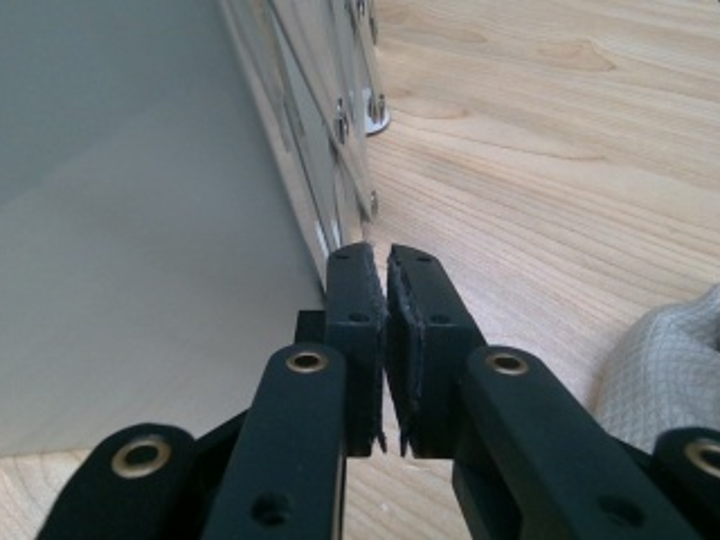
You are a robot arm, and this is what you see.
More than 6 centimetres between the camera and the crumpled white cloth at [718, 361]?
yes
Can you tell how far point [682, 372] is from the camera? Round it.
I'd estimate 14 centimetres.
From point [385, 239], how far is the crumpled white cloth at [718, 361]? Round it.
They're about 12 centimetres apart.
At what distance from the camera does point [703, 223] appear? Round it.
Somewhere near 19 centimetres.
